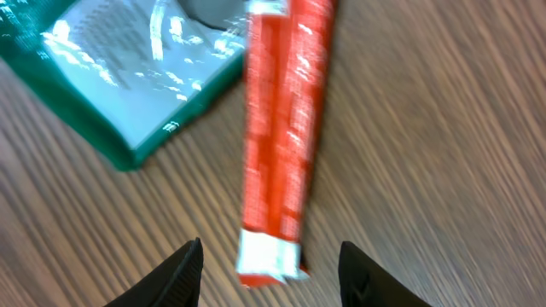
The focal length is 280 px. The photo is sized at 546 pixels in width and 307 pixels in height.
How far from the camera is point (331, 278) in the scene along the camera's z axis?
0.126 meters

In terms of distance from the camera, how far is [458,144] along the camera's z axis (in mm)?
109

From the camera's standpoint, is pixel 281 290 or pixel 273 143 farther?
pixel 281 290

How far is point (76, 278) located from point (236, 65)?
0.147 metres

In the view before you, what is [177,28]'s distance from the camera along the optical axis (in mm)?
112

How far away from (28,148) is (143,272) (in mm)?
90

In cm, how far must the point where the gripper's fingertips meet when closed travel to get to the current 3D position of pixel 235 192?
4.0

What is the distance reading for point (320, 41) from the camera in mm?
102

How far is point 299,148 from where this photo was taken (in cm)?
10.8

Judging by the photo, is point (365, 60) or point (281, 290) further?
point (281, 290)

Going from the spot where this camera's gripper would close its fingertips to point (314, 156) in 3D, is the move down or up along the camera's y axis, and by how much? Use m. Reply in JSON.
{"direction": "up", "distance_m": 0.033}

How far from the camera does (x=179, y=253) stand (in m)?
0.080

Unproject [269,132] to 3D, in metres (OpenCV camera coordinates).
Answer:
(-0.001, -0.008, 0.107)

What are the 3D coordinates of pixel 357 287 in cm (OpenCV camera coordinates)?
(2.4, 3.7, 7.5)

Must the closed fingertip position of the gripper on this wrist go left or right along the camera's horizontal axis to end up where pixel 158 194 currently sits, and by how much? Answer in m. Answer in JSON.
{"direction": "left", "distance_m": 0.055}

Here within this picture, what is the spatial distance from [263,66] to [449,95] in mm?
73

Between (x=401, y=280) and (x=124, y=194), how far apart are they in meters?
0.137

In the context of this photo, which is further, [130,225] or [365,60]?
[130,225]

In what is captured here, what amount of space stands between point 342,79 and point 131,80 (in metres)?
0.089

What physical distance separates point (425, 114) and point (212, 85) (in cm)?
8.7

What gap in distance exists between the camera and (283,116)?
0.106 m

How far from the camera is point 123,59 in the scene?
117 millimetres

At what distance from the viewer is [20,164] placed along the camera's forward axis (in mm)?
147

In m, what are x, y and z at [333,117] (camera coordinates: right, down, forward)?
(0.027, -0.015, 0.116)

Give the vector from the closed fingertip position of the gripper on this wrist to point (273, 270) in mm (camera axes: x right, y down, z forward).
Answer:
(1, 16, 23)
